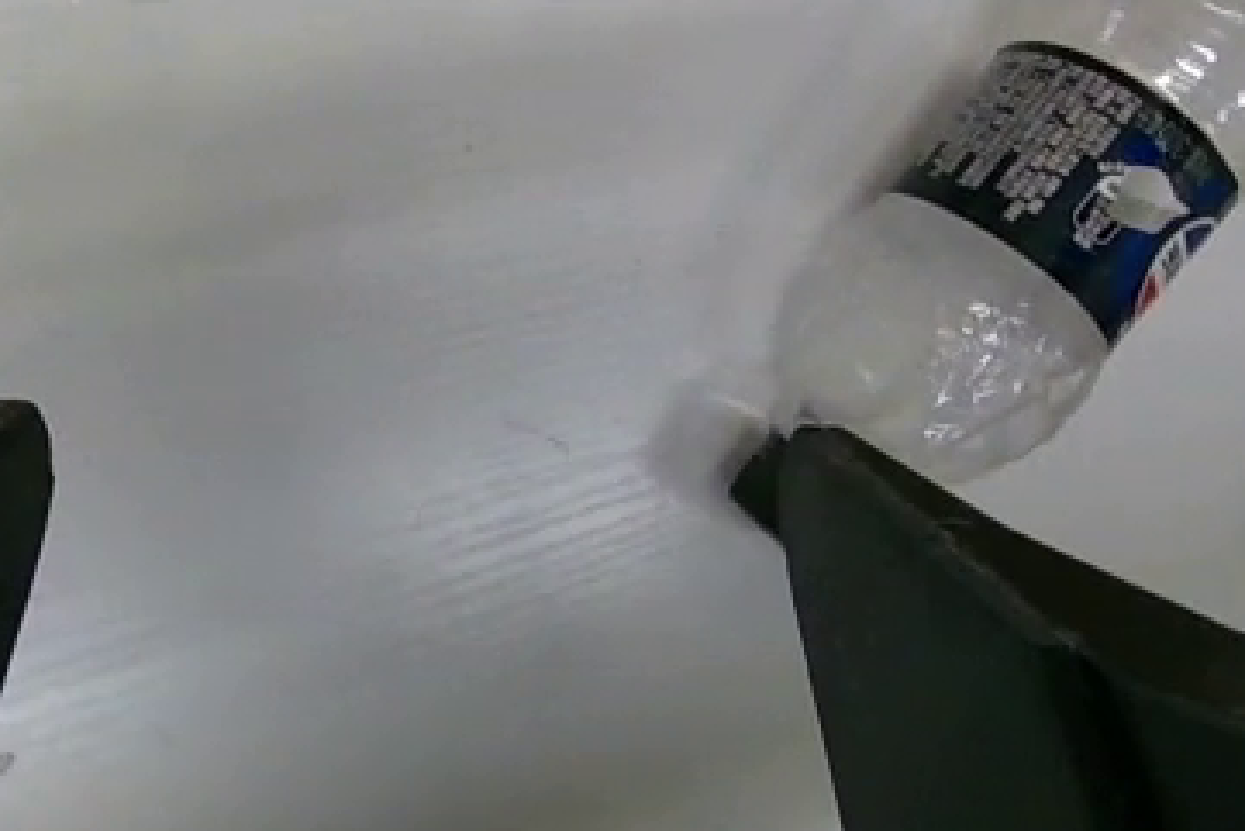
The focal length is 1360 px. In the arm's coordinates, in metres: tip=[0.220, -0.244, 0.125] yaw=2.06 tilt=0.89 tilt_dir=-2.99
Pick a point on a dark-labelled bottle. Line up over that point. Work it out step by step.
Dark-labelled bottle: pixel (1067, 194)
Going straight down, the gripper lands at: (208, 352)
Offset right in the image: about 0.154 m
Offset up in the image: about 0.030 m
Image right, in the arm's axes = (cos(yaw), sin(yaw)) = (cos(2.06), sin(2.06)) = (-0.470, 0.883)
Image up, in the arm's axes = (-sin(yaw), cos(yaw)) = (-0.883, -0.470)
Move = offset right * image right + offset up * image up = 0.154 * (-0.470, 0.883) + 0.030 * (-0.883, -0.470) = (-0.099, 0.122) m
Target = tip + move = (0.220, -0.244) + (-0.099, 0.122) = (0.121, -0.122) m
Length of the move = sqrt((-0.099)^2 + 0.122^2) = 0.157 m
Already lined up (within 0.02 m)? 0.157 >= 0.02, so no
